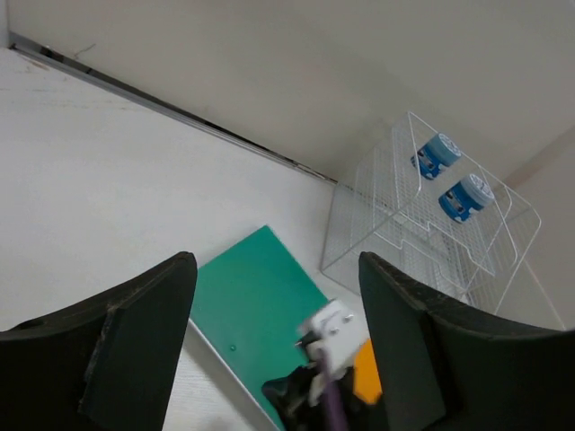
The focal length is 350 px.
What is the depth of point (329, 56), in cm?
66.5
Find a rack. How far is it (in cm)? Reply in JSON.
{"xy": [388, 215], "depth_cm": 60.2}
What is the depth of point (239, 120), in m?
0.767
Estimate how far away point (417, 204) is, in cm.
60.7
